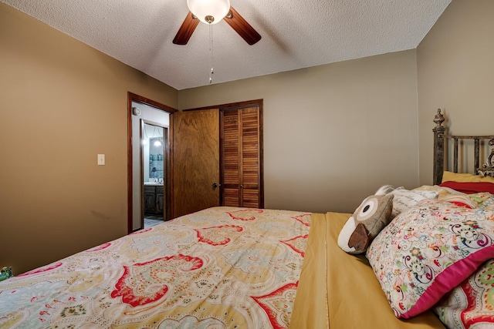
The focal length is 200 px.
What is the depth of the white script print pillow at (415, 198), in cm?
101.3
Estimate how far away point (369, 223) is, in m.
0.94
